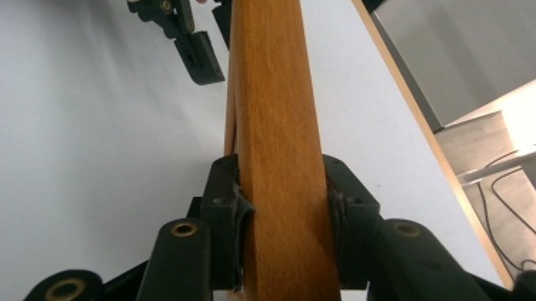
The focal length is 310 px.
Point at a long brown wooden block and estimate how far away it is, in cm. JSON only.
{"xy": [276, 134], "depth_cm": 8.6}
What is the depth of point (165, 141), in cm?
24.9
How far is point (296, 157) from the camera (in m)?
0.085
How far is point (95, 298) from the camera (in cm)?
5.6
